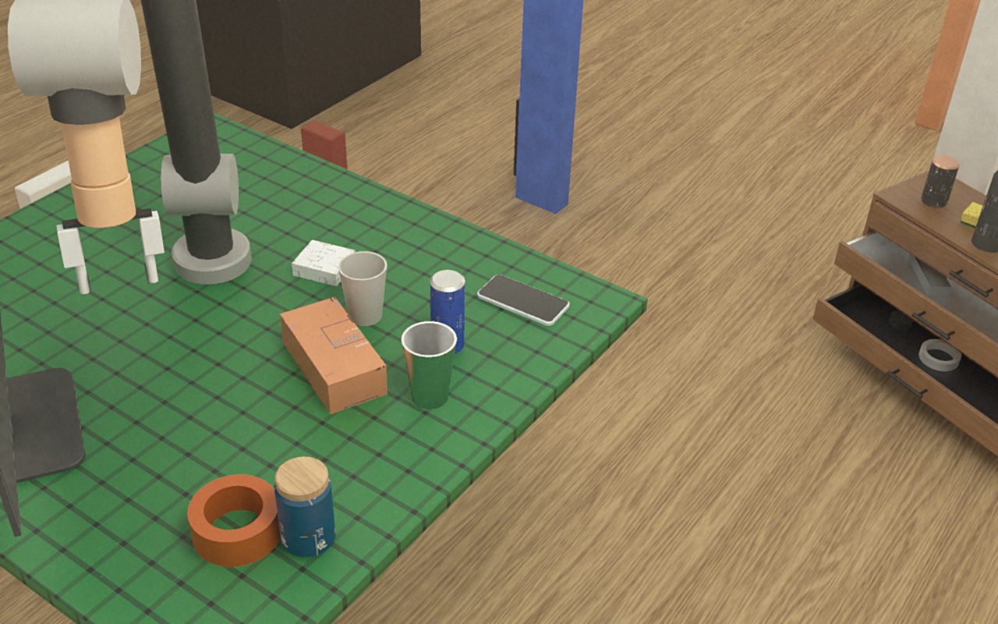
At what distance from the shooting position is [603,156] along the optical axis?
3.982 m

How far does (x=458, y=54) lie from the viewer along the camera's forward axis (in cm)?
455.4

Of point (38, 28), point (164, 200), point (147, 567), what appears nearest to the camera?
point (38, 28)

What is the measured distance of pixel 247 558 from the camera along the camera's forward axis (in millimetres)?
1485

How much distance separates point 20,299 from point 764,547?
1673mm

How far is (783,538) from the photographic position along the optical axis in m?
2.673

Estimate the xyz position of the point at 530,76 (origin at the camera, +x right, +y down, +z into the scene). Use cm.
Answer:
(9.4, -70.1, 346.8)

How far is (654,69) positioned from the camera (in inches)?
177.31

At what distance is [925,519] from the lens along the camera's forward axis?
2729 millimetres

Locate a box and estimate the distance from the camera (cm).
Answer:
(320, 262), 196.1 cm

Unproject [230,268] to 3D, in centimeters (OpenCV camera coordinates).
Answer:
(-44.8, -7.2, 194.1)

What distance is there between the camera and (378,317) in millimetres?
1878

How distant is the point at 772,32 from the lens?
4.790 m

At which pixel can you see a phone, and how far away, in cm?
(523, 299), 192.6 cm

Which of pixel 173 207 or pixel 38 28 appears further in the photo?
pixel 173 207

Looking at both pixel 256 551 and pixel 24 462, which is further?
pixel 24 462

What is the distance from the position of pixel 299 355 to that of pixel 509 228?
1915 mm

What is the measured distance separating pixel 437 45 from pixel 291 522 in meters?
3.420

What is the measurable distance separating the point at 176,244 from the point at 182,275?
62mm
